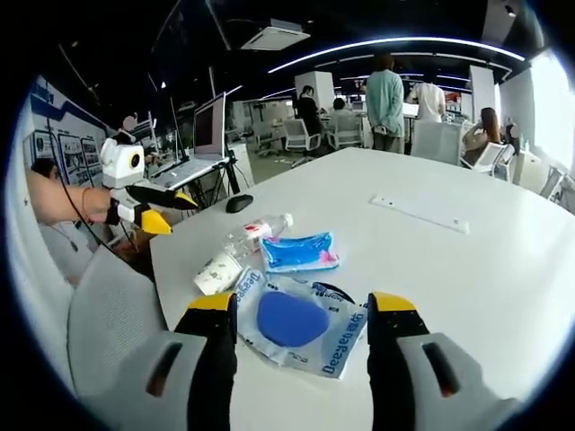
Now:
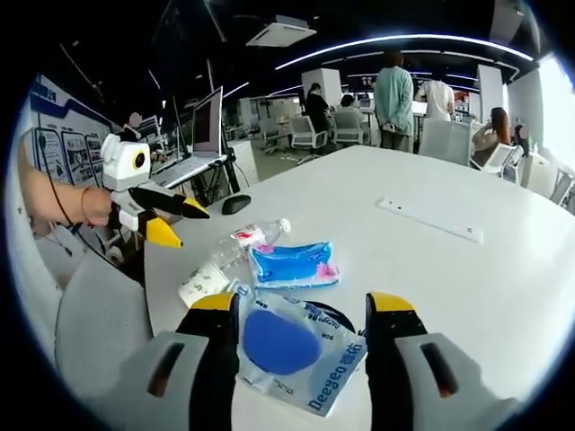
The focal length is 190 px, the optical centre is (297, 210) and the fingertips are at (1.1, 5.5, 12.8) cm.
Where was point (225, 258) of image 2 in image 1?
[236, 249]
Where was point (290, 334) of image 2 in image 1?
[300, 310]
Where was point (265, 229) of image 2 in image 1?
[271, 223]
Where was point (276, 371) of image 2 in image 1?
[289, 344]
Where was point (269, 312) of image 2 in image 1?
[280, 292]
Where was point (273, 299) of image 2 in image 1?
[283, 281]
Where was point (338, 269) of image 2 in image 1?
[338, 256]
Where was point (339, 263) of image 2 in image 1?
[339, 251]
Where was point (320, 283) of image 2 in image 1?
[323, 267]
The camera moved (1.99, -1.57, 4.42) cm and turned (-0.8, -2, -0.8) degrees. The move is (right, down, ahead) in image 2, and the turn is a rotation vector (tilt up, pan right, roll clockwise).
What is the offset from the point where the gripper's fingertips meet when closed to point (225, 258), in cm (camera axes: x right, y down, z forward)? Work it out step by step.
Same point in image 1: (236, 249)
Lens distortion: too large to triangulate
Estimated depth ≈ 32.9 cm
Right of the camera ≈ -13.7 cm
Down from the camera ≈ 9.0 cm
From the fingertips = (right, down, depth) - fingertips = (-13.7, 9.0, 32.9) - (1.1, 5.5, 12.8) = (-14.8, 3.5, 20.1) cm
Between the fingers? no
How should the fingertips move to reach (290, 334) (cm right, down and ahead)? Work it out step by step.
Same point in image 1: (300, 310)
Lens distortion: too large to triangulate
Estimated depth ≈ 19.5 cm
Right of the camera ≈ -0.9 cm
Down from the camera ≈ 15.2 cm
From the fingertips = (right, down, depth) - fingertips = (-0.9, 15.2, 19.5) - (1.1, 5.5, 12.8) = (-2.0, 9.7, 6.7) cm
Between the fingers? no
